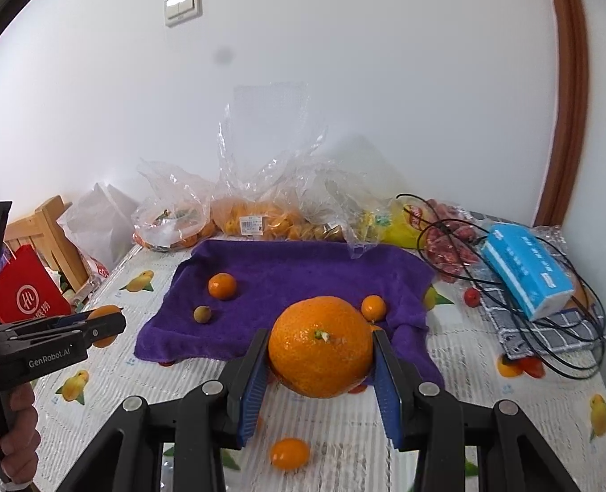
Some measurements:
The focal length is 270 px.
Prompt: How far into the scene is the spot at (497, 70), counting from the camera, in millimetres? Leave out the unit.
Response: 351

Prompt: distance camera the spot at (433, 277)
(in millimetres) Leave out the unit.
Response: 387

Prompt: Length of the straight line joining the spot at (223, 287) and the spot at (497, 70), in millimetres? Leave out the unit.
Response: 635

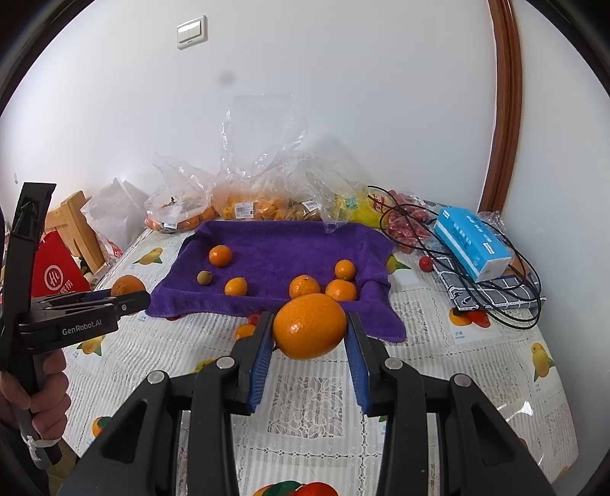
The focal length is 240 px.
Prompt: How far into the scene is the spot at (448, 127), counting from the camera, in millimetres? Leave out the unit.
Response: 445

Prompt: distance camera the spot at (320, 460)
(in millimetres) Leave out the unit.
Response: 169

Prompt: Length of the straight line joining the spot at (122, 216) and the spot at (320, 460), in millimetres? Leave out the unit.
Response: 752

